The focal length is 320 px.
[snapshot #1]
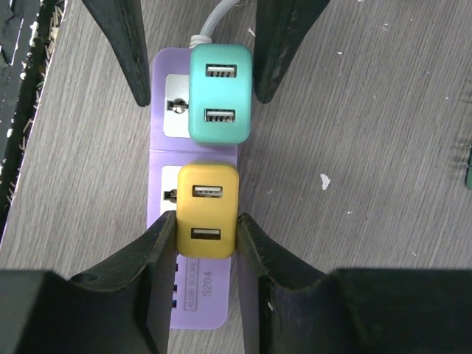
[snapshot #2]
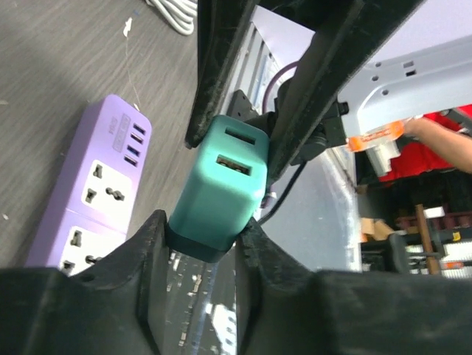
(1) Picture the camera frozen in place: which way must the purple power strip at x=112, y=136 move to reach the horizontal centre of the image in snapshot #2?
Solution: Right.
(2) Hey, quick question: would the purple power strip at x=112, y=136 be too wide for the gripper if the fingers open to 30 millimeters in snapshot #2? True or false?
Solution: True.
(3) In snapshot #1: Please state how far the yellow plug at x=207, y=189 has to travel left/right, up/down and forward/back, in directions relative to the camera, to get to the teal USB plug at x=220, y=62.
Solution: Right 5 millimeters, up 50 millimeters, back 7 millimeters.
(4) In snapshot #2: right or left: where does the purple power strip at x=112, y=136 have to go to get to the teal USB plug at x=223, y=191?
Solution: Right.
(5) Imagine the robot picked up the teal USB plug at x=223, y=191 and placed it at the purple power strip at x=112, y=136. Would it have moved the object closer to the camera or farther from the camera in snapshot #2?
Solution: Farther.
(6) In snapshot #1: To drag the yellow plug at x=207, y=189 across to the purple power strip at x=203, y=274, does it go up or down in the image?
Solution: Down.
